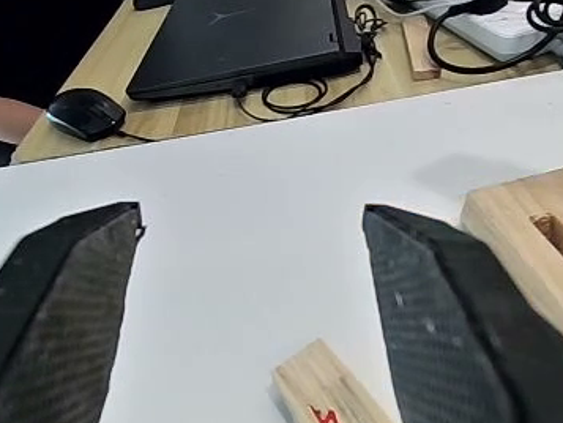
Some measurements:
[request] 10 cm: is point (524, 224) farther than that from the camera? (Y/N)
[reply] Y.
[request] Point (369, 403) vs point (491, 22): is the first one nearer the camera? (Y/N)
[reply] Y.
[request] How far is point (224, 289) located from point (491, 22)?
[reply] 37 cm.
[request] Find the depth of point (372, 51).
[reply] 53 cm.
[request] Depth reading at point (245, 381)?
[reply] 26 cm.
